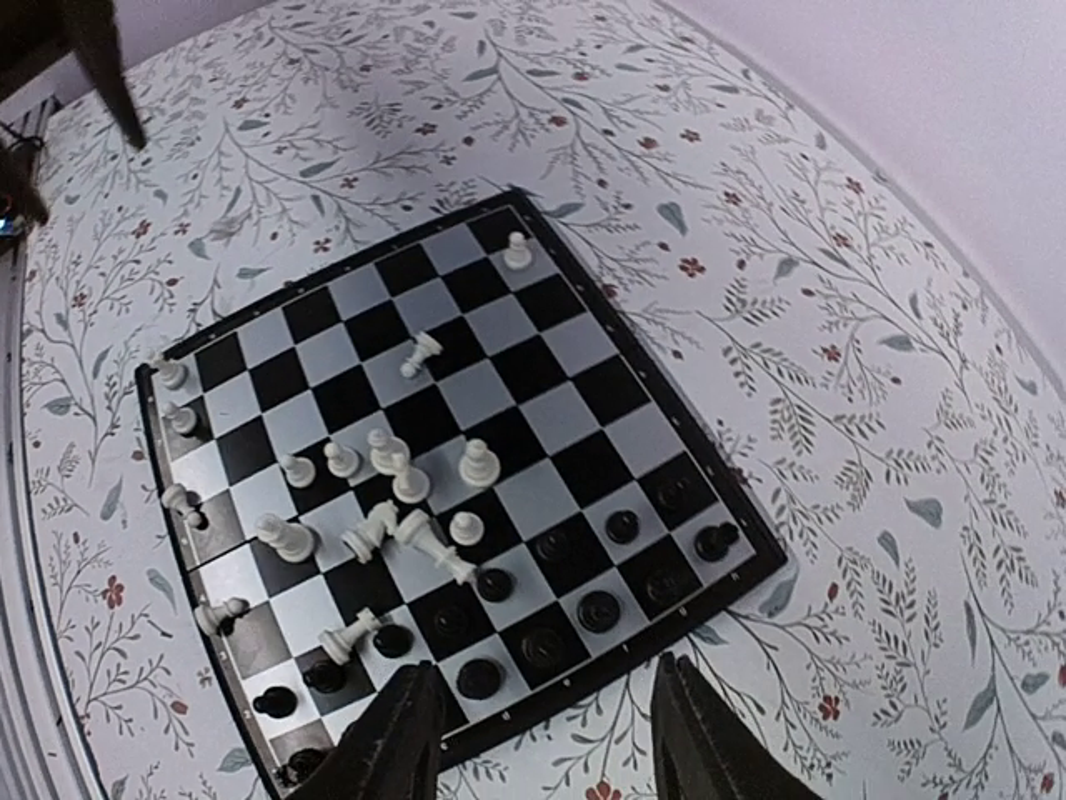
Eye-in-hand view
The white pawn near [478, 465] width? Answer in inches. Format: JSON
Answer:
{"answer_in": 0.8}
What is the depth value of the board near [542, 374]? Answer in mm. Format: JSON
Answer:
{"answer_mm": 300}
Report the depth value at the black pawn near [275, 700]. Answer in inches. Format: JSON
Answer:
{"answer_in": 8.7}
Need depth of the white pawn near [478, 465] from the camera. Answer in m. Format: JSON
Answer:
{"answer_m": 0.265}
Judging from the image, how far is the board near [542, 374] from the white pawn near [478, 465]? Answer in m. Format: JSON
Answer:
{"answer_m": 0.064}
